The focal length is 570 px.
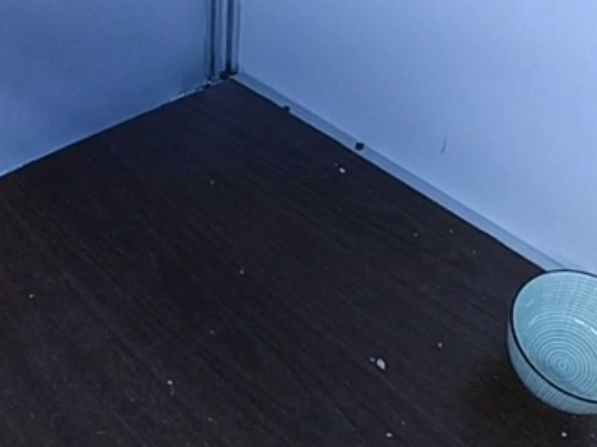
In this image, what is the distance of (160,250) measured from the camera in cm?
44.5

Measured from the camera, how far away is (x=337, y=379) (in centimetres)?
37.3

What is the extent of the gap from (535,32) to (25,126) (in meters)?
0.50

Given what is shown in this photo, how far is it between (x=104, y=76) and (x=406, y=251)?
37.1 centimetres

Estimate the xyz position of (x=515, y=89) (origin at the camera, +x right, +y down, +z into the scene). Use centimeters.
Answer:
(18.2, -11.1, 44.4)

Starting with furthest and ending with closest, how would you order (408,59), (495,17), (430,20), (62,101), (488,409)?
(62,101) > (408,59) > (430,20) > (495,17) > (488,409)

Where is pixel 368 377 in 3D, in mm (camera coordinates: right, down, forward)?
(46, 105, 374)

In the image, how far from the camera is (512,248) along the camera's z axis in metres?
0.48

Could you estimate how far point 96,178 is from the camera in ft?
1.64

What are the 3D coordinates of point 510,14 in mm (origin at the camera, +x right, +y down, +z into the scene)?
(171, -168, 416)

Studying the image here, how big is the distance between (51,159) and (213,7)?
26.7 cm

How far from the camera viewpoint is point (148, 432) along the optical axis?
1.085 feet

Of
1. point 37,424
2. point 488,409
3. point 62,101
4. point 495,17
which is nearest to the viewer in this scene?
point 37,424

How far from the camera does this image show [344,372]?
1.237 feet

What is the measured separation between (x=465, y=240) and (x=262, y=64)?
0.33 m

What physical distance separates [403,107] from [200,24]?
0.27 m

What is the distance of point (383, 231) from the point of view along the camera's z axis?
18.94 inches

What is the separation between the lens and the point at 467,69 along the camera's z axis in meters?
0.47

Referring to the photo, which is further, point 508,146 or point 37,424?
point 508,146

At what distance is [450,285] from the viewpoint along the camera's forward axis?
17.37 inches

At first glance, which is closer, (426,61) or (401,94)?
(426,61)

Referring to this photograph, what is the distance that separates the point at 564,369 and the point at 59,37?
21.23 inches

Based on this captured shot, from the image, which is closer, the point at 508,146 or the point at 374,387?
the point at 374,387
